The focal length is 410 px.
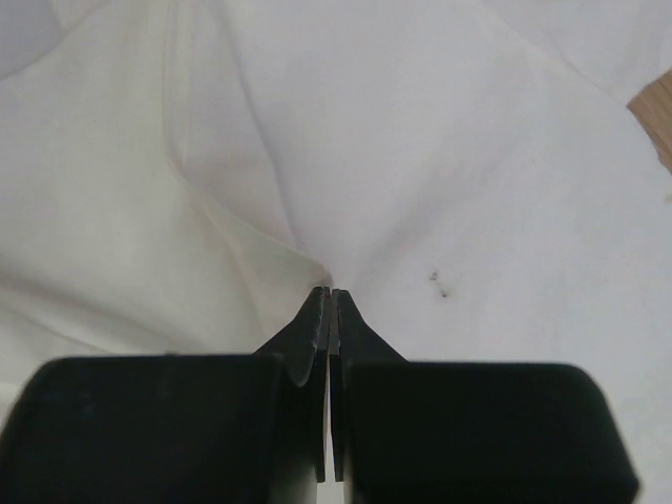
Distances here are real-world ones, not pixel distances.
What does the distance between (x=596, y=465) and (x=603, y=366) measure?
26.3cm

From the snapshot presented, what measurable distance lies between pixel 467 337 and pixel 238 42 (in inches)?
7.04

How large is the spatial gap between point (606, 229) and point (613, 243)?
10 millimetres

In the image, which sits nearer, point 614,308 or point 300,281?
point 300,281

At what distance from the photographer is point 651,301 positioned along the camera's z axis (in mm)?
254

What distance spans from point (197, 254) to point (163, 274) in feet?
0.052

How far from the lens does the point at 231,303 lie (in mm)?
178

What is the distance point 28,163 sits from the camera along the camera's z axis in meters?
0.155

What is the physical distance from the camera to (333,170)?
189 millimetres

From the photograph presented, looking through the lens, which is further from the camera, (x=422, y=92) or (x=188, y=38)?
(x=422, y=92)

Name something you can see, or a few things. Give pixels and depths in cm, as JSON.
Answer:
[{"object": "large cream cotton t-shirt", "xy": [473, 158], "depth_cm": 21.0}]

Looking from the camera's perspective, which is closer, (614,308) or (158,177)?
(158,177)

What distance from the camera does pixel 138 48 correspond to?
163 mm

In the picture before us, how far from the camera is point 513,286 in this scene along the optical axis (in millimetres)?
222

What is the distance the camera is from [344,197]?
19.1 cm

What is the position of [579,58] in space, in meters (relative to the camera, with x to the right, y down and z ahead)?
(0.135, -0.108, 0.227)

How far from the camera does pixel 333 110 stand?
187 mm

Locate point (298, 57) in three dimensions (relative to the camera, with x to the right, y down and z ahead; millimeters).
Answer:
(-17, -86, 181)
